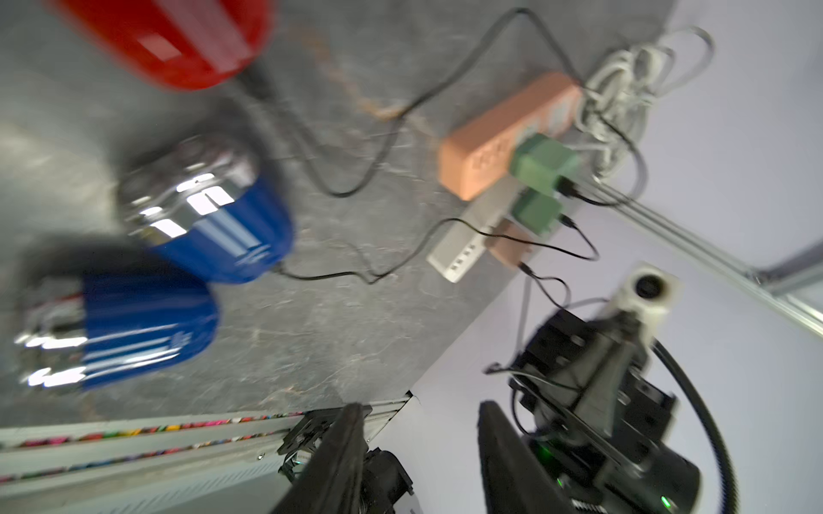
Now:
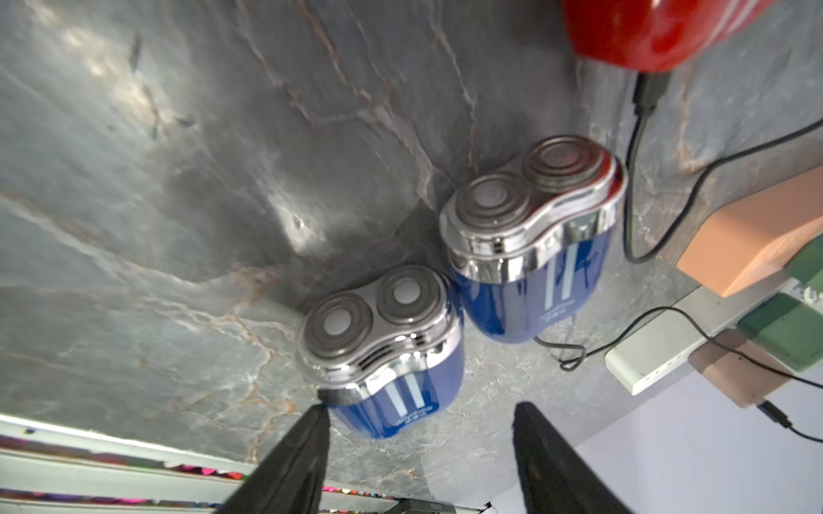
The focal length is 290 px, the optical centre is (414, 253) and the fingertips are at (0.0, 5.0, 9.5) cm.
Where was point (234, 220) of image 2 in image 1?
out of view
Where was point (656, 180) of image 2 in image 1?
[362, 129]
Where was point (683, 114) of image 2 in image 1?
[342, 81]
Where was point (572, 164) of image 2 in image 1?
[203, 150]
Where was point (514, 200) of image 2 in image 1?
[156, 183]
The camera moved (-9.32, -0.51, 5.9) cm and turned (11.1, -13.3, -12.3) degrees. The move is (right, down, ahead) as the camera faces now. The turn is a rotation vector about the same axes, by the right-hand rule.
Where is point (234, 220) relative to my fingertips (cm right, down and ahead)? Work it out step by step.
Same point in image 1: out of view, so can't triangulate
Estimated depth: about 7.8 cm
Right of the camera = (x - centre x) * depth / focal length = (234 - 414) * 7.8 / 290 = -4.8 cm
Down from the camera = (y - centre y) * depth / focal length = (220 - 253) * 7.8 / 290 = -0.9 cm
From the fingertips = (right, down, depth) - fingertips = (-4.8, -0.9, 7.8) - (0.0, 5.0, 9.5) = (-4.8, -5.9, -1.7) cm
Would the fingertips close on that exact spot? no
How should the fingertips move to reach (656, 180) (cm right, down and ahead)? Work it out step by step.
Same point in image 1: (362, 129)
Lens distortion: small
Without the rotation = (362, 129) rotated by (-11.1, 13.3, 12.3) degrees = (451, 191)
Shift in x = 451 - 656 = -205 px
Pixels from centre = 451 - 414 = 37 px
Depth = (focal length * move right - pixels from centre * move ahead) / shift = (290 * (-9.32) - 37 * 5.9) / (-205) = (-2702.8 - 218.3) / (-205) = -2921.1 / (-205) = 14.2 cm
Right of the camera: about 11.9 cm
Down from the camera: about -3.4 cm
From the fingertips = (right, down, depth) - fingertips = (11.9, -3.4, 14.2) - (0.0, 5.0, 9.5) = (11.9, -8.4, 4.7) cm
Would the fingertips close on that exact spot? no
